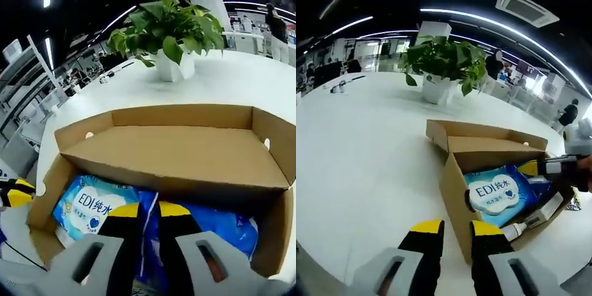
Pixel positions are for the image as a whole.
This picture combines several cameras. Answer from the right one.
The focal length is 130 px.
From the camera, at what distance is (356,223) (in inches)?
5.83

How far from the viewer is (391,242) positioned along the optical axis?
14.6 centimetres

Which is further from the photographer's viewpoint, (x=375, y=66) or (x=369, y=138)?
(x=375, y=66)

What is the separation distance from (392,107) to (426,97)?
0.505 feet

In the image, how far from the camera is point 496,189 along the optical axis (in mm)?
210

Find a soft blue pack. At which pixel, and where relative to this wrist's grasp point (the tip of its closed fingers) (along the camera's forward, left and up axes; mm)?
(496, 192), offset (86, -82, -16)

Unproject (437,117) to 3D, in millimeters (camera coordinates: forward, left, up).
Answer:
(447, 22, 107)

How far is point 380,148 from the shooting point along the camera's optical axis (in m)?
0.283

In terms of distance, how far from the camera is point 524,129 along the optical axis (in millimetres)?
604

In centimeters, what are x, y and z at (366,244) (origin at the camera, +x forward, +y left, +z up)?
(12.8, 12.5, -14.0)

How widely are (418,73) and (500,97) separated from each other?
8.826 feet

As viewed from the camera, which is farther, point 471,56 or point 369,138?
point 471,56

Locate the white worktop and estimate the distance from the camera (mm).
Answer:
(347,160), 232 mm

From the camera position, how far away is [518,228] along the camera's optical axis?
0.165m

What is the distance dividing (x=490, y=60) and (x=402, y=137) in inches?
101.58

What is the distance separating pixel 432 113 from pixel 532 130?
589mm

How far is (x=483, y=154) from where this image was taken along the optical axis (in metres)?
0.213

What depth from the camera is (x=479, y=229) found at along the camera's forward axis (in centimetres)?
7.8

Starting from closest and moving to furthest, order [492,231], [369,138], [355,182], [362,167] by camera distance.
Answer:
[492,231] → [355,182] → [362,167] → [369,138]
